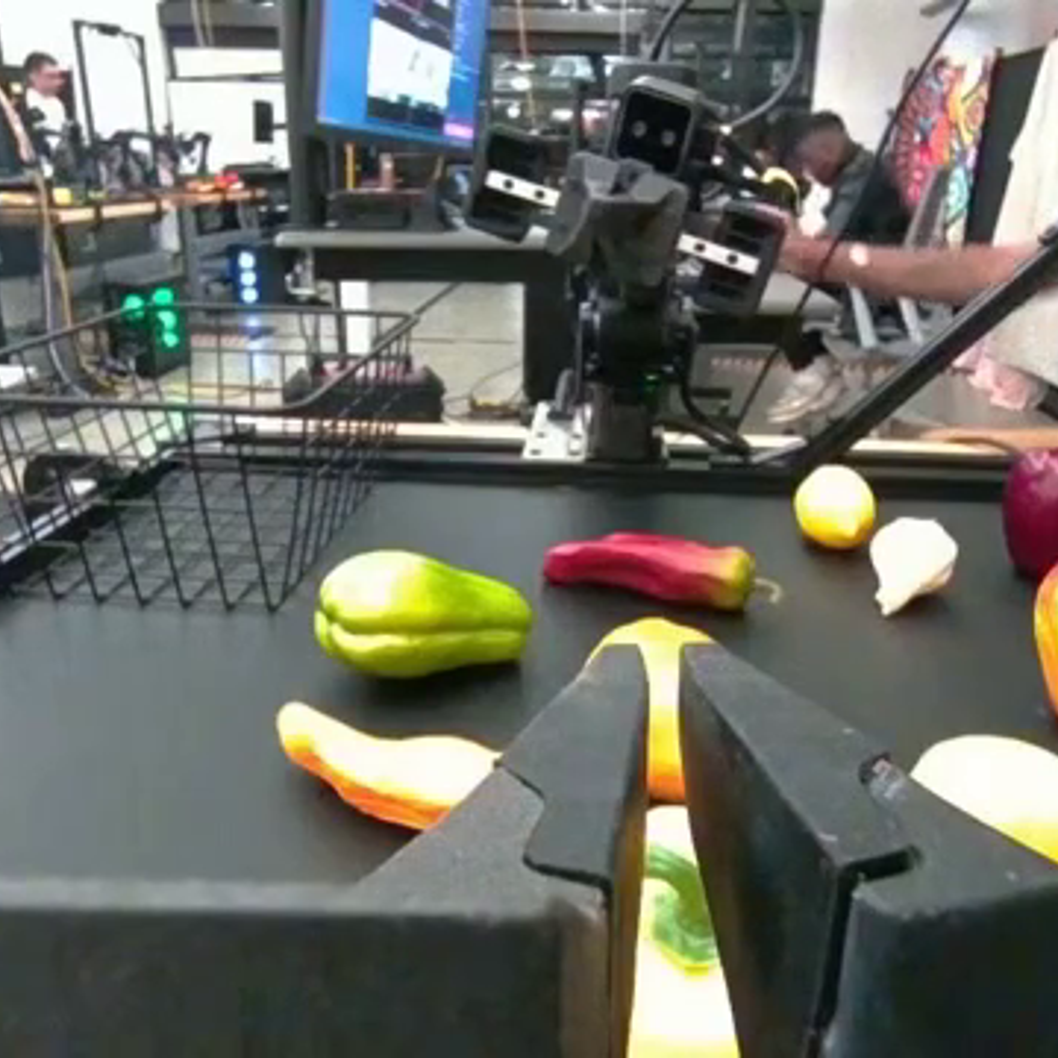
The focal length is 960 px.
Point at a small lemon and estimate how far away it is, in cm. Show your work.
Location: (833, 498)
Opposite edges: (834, 465), (834, 548)
Size in pixels = 548 − 465 = 83 px
True size ≈ 5.7 cm
Depth = focal length × true size ÷ size in pixels = 960 × 5.7 ÷ 83 = 65.9 cm
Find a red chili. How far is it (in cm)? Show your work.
Location: (680, 571)
Opposite edges: (549, 550), (755, 583)
Size in pixels = √((755 − 549)² + (583 − 550)²) = 209 px
True size ≈ 12.3 cm
Depth = focal length × true size ÷ size in pixels = 960 × 12.3 ÷ 209 = 56.5 cm
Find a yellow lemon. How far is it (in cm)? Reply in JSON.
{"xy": [994, 777], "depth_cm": 32.3}
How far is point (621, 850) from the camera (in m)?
0.07
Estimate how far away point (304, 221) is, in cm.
132.9
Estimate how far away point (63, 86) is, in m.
4.35
